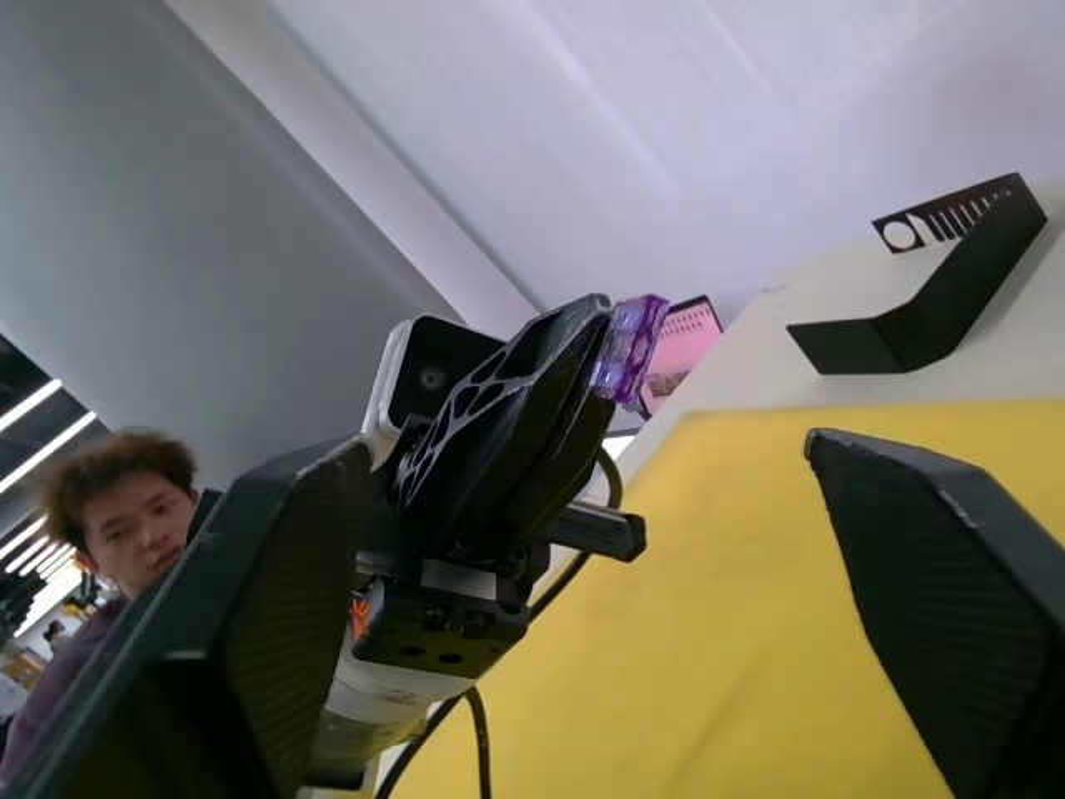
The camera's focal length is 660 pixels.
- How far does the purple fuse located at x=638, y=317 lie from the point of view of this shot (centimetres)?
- The camera is 11.3 centimetres from the purple fuse located at x=638, y=317.
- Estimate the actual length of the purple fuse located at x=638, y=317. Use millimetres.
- Around 19 millimetres, longest side.
